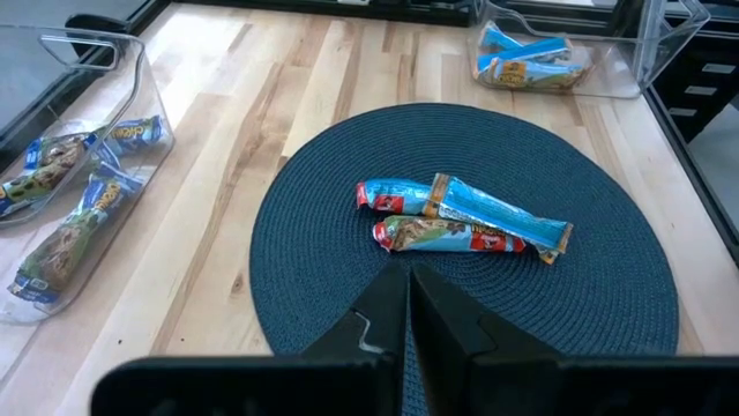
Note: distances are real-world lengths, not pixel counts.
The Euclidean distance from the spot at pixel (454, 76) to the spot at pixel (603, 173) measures 22.6 centimetres.
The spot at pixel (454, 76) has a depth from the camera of 51.0 centimetres.
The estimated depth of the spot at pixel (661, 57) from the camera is 46.3 centimetres.
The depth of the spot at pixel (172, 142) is 41.2 centimetres.
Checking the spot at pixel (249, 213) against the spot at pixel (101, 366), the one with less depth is the spot at pixel (101, 366).
